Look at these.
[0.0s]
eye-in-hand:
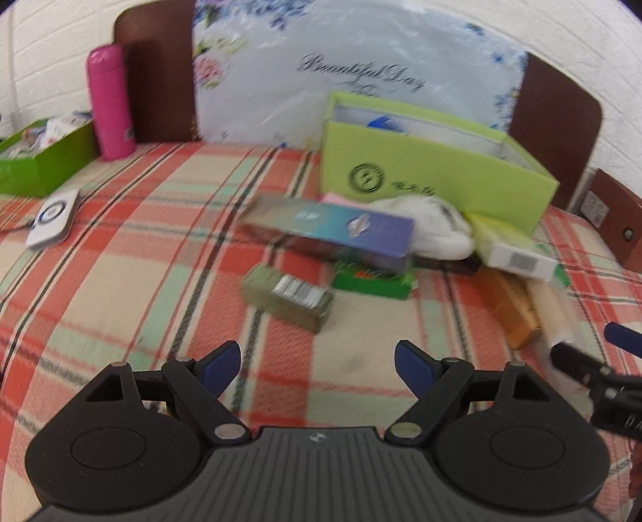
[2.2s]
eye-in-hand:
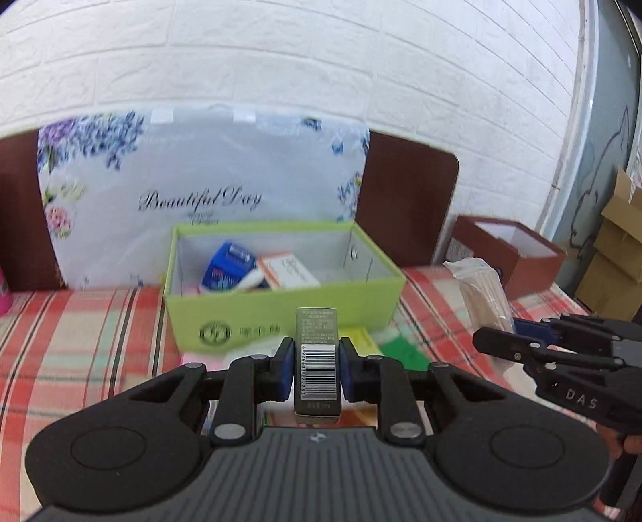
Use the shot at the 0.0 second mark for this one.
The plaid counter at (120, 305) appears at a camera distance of 193 millimeters.
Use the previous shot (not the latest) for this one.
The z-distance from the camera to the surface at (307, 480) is 47 millimeters.
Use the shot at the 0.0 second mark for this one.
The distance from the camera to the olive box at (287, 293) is 196 millimeters.
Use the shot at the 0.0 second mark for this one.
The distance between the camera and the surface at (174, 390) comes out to 75 millimeters.
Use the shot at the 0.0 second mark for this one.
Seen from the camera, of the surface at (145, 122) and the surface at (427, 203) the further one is the surface at (145, 122).
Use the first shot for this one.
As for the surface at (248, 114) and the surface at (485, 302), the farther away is the surface at (248, 114).
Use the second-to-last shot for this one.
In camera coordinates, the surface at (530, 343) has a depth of 207 millimeters.
